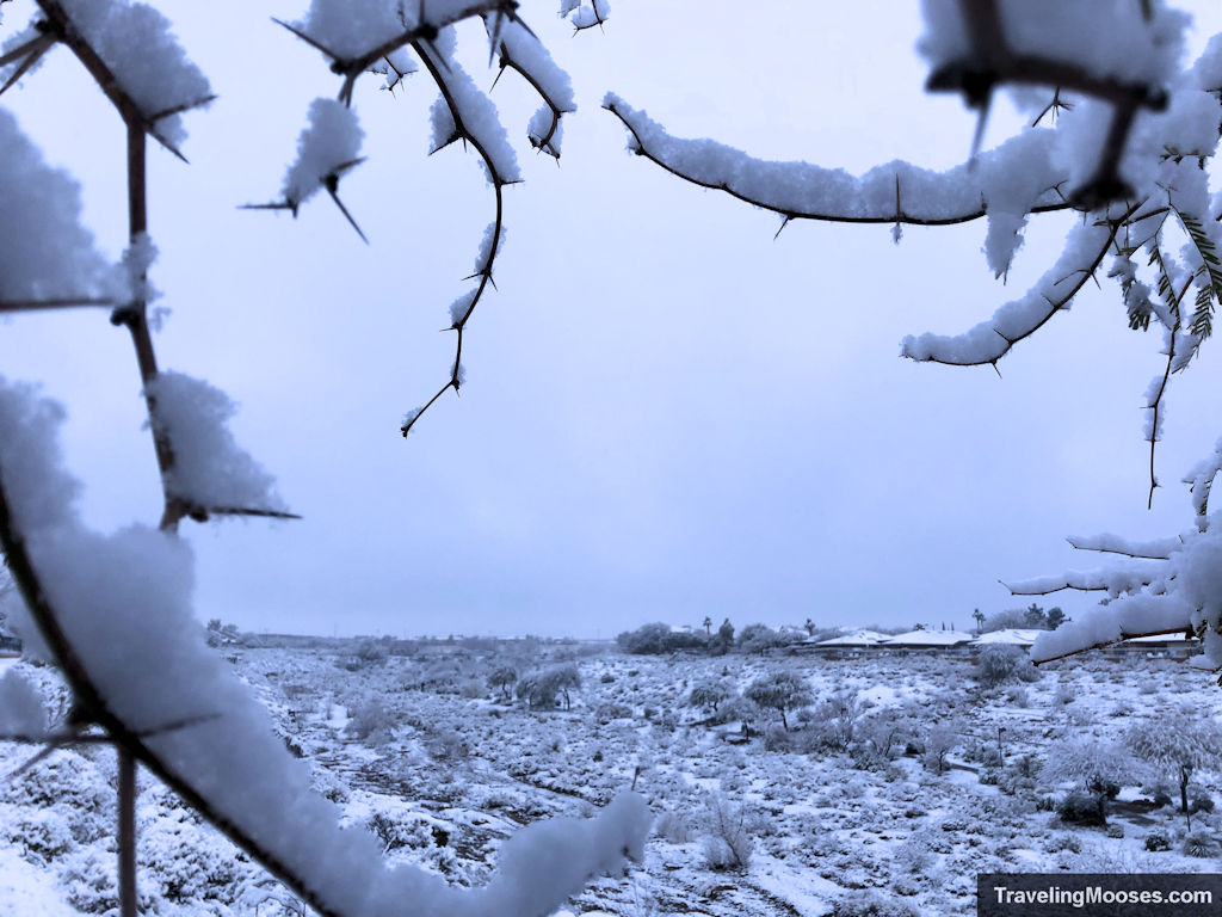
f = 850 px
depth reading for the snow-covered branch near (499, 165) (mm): 581
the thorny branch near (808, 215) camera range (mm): 560
